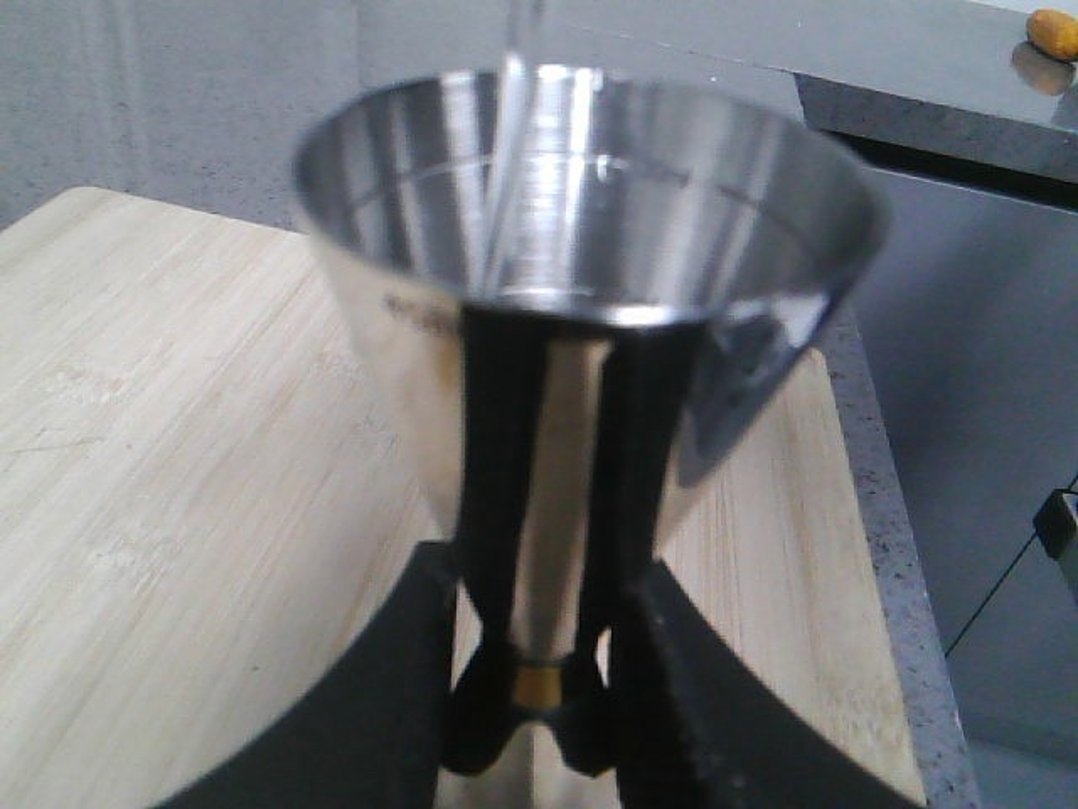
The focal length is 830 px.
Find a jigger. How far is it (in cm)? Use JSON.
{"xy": [570, 386], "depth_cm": 6.8}
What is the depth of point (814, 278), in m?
0.102
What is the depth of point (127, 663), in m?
0.173
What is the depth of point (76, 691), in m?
0.166
